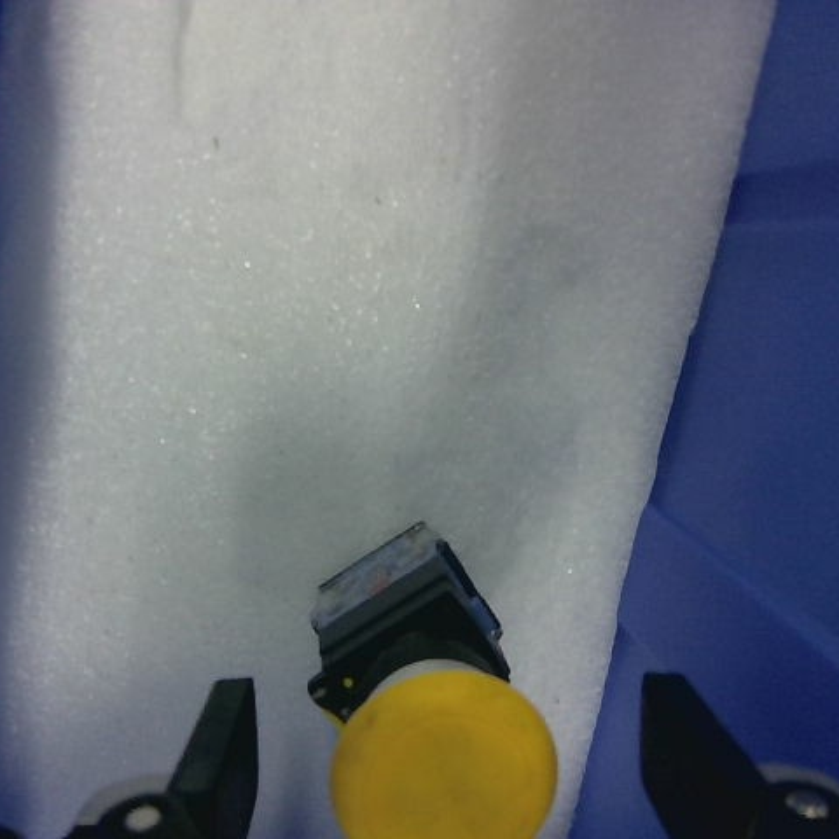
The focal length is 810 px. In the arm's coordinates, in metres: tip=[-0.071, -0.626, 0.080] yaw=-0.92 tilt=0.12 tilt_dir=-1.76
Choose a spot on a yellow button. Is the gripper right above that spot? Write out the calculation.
Yellow button: pixel (444, 755)
Going straight down, the gripper lands at: (444, 712)
Error right in the image ≈ -0.005 m
Error up in the image ≈ 0.007 m (as if seen from straight overhead; perspective puts the point's pixel below the landing spot)
Image right, in the arm's axes = (cos(yaw), sin(yaw)) = (cos(-0.92), sin(-0.92)) = (0.606, -0.796)
Image up, in the arm's axes = (-sin(yaw), cos(yaw)) = (0.796, 0.606)
Move = error right * image right + error up * image up = -0.005 * (0.606, -0.796) + 0.007 * (0.796, 0.606) = (0.003, 0.008) m
New position = tip + move = (-0.071, -0.626) + (0.003, 0.008) = (-0.068, -0.618) m
Distance to move = sqrt(0.003^2 + 0.008^2) = 0.009 m
Lined up (within 0.02 m)? 0.009 < 0.02, so yes
